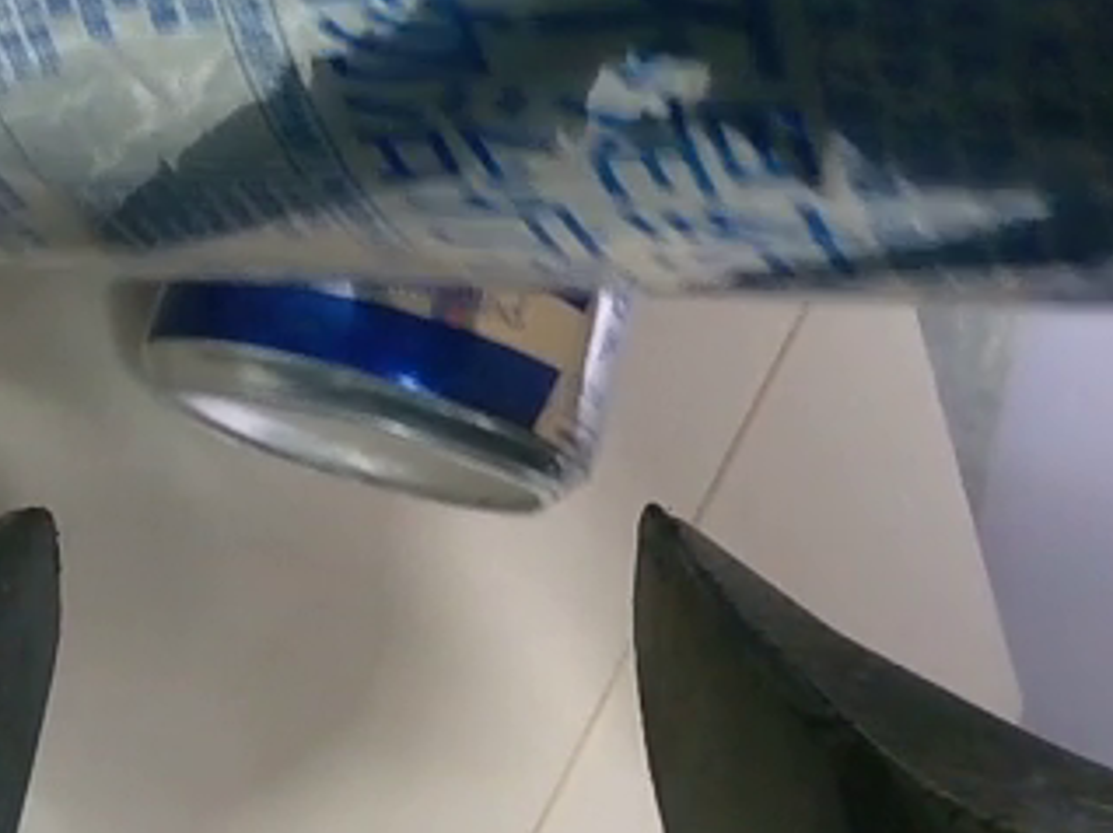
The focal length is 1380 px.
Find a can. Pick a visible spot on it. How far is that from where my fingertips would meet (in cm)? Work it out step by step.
Where the fingertips would meet: at (338, 550), depth ≈ 14.9 cm
Can: at (449, 393), depth ≈ 13.3 cm
Forward = object depth - fingertip depth = 13.3 - 14.9 = -1.6 cm
Right of the fingertips ≈ 1.1 cm
Down from the fingertips ≈ -1.7 cm
Total distance = sqrt(forward^2 + right^2 + down^2) = sqrt((-1.6)^2 + 1.1^2 + (-1.7)^2) = 2.6 cm
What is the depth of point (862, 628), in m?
0.35
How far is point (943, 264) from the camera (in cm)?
6.7
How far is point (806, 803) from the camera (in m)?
0.09
